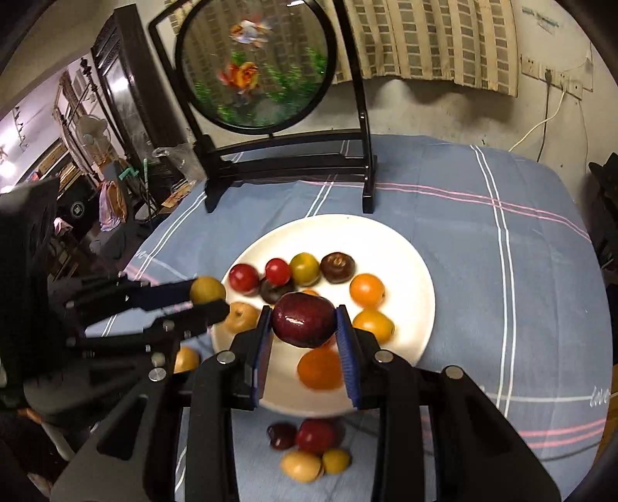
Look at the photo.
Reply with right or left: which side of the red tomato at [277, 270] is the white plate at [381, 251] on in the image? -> Right
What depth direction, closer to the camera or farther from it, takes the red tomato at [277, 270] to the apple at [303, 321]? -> Closer
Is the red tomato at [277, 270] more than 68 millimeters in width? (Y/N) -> N
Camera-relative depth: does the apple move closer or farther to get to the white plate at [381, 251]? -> Farther
